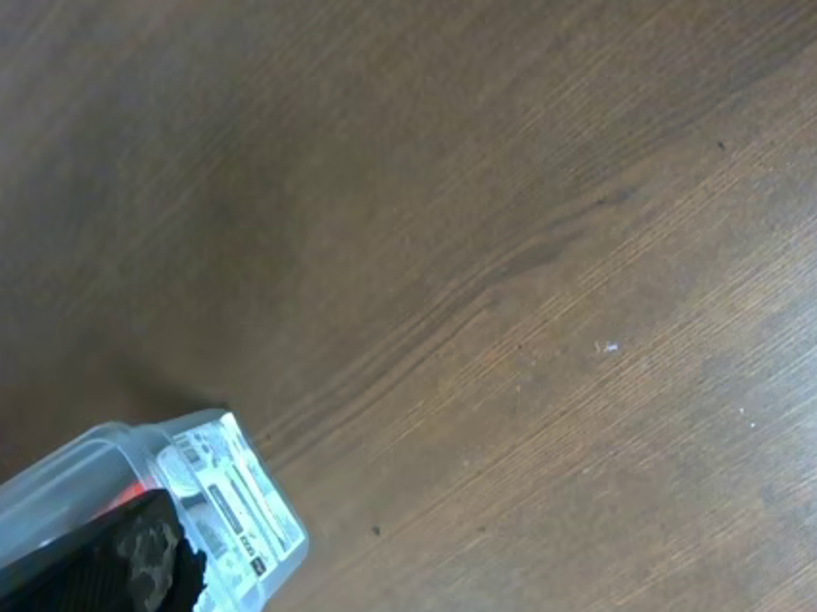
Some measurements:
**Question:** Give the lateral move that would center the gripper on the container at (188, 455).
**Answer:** Left: 0.159 m

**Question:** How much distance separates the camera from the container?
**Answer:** 0.336 m

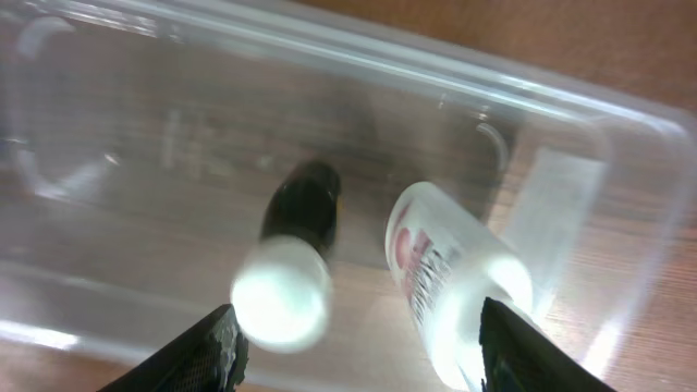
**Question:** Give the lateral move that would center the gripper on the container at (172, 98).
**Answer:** Left: 0.101 m

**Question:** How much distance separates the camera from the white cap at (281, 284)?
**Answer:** 0.107 m

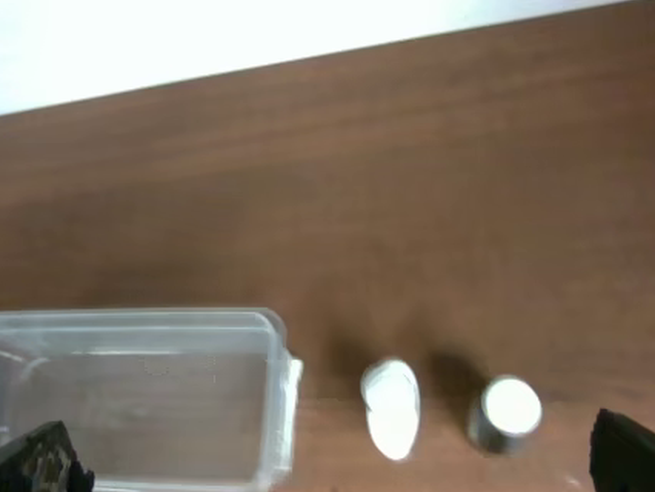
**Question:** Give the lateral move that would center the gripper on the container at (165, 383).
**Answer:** Left: 0.141 m

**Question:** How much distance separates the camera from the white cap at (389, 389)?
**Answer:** 0.306 m

